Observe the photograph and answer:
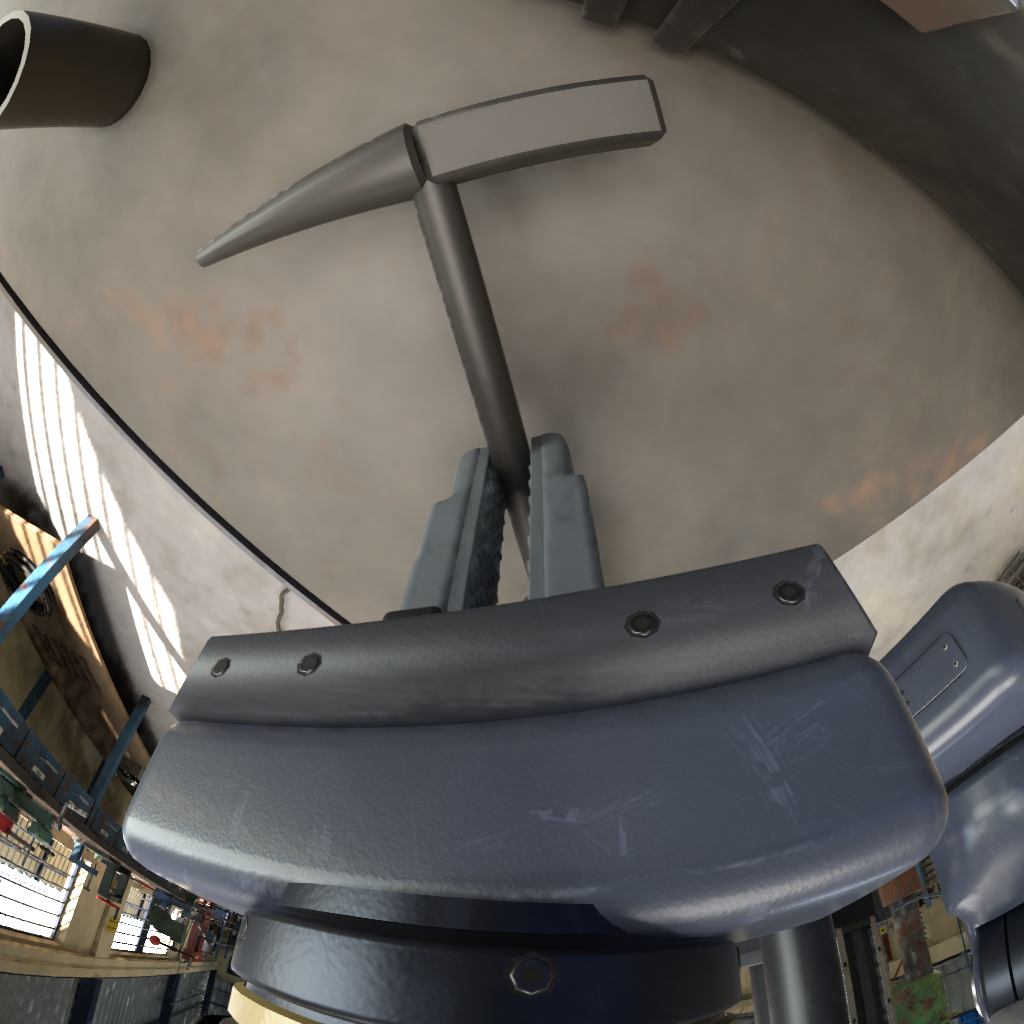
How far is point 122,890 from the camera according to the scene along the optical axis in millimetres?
1755

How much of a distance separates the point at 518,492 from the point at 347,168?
103mm

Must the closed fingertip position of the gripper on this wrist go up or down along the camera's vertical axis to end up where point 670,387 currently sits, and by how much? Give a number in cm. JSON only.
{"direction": "up", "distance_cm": 3.5}

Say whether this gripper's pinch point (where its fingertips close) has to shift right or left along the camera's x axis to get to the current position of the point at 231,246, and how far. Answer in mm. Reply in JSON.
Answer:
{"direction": "left", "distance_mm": 81}

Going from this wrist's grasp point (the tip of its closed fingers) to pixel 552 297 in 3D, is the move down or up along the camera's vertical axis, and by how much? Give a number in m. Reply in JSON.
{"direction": "up", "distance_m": 0.064}

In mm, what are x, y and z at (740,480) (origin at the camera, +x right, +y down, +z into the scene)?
(104, -14, 203)

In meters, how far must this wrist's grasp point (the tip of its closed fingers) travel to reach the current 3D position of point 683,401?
0.080

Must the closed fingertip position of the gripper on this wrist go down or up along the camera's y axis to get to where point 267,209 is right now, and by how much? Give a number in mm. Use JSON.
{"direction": "up", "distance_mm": 66}

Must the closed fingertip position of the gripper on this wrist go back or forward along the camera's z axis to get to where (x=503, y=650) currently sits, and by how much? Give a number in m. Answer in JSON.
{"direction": "back", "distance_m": 0.093}

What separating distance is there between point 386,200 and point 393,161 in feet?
0.039

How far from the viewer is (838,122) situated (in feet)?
0.355

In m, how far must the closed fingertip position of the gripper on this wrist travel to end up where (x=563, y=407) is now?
0.047

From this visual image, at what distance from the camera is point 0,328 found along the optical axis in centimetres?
84.5

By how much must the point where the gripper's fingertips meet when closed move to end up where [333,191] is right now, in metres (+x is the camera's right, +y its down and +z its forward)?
(-0.046, -0.065, -0.059)

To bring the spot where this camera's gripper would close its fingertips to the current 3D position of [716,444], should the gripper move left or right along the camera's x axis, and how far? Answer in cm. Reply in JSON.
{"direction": "right", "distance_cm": 8.6}

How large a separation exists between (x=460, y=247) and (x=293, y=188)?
0.049 m

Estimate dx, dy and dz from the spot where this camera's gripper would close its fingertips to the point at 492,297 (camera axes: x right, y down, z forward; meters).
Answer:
(-0.009, -0.064, 0.010)

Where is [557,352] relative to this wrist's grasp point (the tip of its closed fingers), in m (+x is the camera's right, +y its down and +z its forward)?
(0.015, -0.046, 0.021)

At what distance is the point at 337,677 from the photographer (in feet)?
0.214

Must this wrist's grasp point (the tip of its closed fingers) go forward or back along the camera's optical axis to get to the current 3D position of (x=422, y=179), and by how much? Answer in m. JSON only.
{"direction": "back", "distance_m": 0.059}
